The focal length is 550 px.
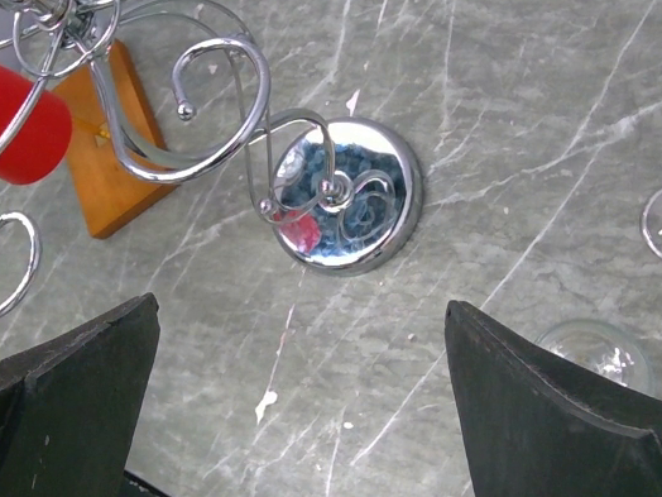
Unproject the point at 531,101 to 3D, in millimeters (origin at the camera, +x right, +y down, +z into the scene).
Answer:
(168, -123, 460)

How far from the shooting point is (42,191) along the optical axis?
677 mm

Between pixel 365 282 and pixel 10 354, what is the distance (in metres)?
0.461

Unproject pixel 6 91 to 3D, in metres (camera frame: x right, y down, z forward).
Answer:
(-0.236, -0.114, 0.389)

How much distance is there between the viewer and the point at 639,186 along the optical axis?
419 mm

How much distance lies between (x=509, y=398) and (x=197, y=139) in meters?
0.544

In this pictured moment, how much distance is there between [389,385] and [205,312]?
7.97 inches

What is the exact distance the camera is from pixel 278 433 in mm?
502

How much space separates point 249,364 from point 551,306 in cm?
27.5

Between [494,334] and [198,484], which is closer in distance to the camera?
[494,334]

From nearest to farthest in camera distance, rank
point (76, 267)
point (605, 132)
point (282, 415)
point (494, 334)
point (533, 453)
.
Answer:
point (533, 453) < point (494, 334) < point (605, 132) < point (282, 415) < point (76, 267)

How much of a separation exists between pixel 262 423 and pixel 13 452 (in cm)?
45.1

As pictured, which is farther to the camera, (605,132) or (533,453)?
(605,132)

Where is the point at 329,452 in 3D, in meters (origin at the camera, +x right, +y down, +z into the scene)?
(-0.002, 0.178, 0.481)

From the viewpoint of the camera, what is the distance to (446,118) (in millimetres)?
487

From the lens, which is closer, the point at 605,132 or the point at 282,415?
the point at 605,132

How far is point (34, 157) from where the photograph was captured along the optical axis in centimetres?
42.0

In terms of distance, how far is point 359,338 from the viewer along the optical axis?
1.595ft

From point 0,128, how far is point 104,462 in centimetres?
36.1

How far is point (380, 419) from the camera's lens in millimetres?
468

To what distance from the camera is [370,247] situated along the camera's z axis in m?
0.474

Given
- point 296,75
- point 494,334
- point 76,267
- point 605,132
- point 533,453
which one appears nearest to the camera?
point 533,453

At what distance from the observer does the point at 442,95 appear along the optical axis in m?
0.492
